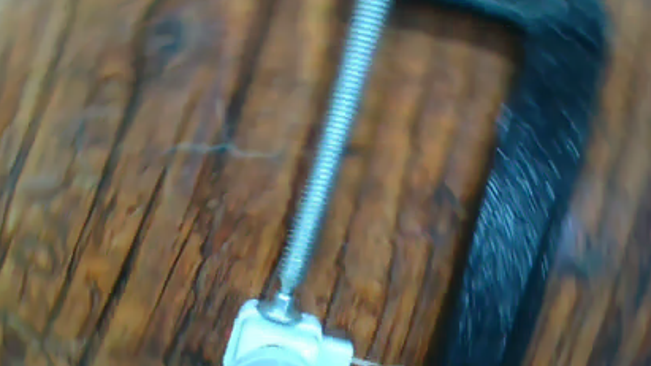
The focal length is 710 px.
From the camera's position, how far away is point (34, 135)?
36.4 cm

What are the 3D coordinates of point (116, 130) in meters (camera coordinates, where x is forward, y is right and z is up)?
(0.367, -0.109, 0.027)

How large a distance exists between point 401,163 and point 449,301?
0.253ft

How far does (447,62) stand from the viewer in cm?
37.7

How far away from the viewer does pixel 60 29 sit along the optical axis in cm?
36.2

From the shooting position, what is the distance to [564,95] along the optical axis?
0.377 meters

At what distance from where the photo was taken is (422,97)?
14.85 inches

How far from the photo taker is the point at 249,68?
0.370 meters

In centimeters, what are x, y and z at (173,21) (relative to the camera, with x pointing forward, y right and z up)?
(36.6, -7.9, 8.4)

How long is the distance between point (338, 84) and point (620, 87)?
147 mm

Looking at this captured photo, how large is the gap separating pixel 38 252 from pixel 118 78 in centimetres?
10.0

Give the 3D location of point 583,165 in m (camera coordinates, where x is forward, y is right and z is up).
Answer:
(0.384, 0.135, 0.009)

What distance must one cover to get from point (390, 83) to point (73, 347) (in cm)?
21.6

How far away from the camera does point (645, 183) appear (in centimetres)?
38.7

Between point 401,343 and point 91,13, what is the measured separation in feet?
0.774

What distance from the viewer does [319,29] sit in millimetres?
372

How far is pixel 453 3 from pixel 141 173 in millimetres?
185

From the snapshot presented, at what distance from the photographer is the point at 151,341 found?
0.372 meters
